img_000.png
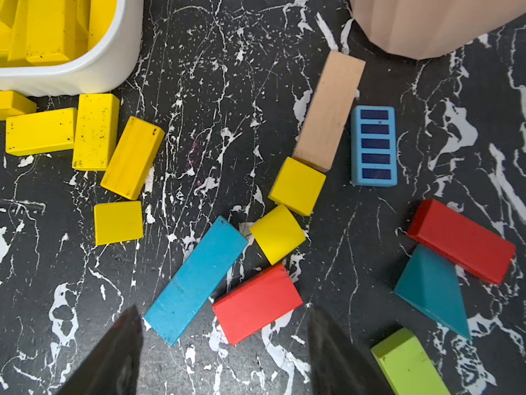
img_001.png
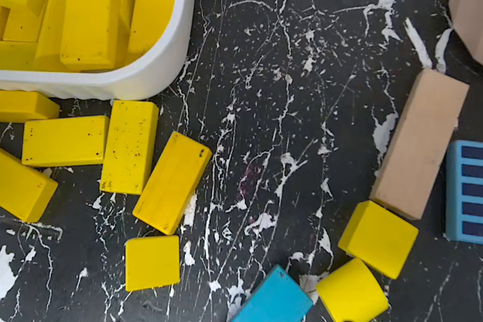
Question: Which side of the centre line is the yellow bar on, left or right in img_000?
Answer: left

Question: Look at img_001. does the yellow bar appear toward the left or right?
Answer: left

